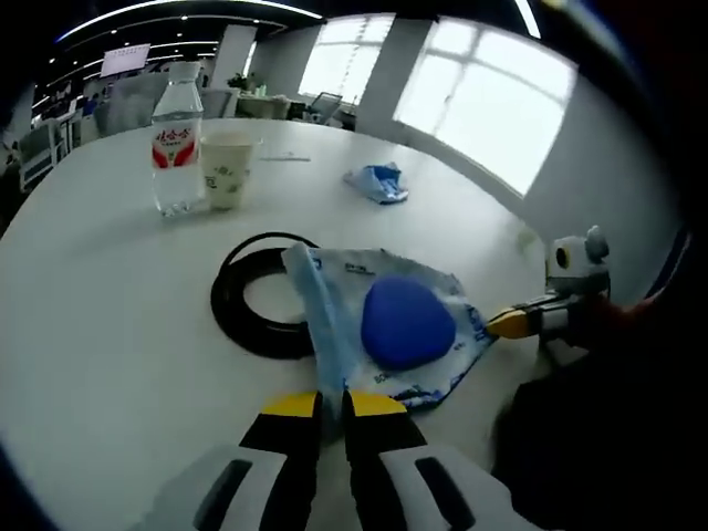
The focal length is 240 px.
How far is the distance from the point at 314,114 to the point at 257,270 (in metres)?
2.827

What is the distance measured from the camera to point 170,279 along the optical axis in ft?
0.550

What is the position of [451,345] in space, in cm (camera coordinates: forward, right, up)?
(18.6, 9.4, -5.8)

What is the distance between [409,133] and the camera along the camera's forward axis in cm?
233.8

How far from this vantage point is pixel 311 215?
28.4 cm

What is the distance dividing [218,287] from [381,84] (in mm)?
3335

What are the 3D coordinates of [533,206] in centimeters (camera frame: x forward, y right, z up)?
(151.5, 167.8, 65.3)

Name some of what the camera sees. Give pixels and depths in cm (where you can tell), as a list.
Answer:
- blue wrapper [376,183]: 36.5 cm
- bottle [176,144]: 15.8 cm
- paper cup [228,169]: 21.8 cm
- white table [100,288]
- white bag [345,321]: 13.9 cm
- black cable [257,297]

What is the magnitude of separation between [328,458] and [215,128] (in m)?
0.785

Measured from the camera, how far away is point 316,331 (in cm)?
11.9

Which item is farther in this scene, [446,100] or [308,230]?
[446,100]

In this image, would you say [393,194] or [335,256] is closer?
[335,256]

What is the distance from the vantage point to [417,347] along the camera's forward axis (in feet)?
0.510

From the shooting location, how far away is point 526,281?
0.350 meters

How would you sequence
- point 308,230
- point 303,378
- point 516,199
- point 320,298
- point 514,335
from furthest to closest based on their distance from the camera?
point 516,199
point 308,230
point 514,335
point 303,378
point 320,298

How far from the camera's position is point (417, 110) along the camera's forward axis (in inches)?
87.51

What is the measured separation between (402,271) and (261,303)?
11.9 cm

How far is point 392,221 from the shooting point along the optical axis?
32.6cm
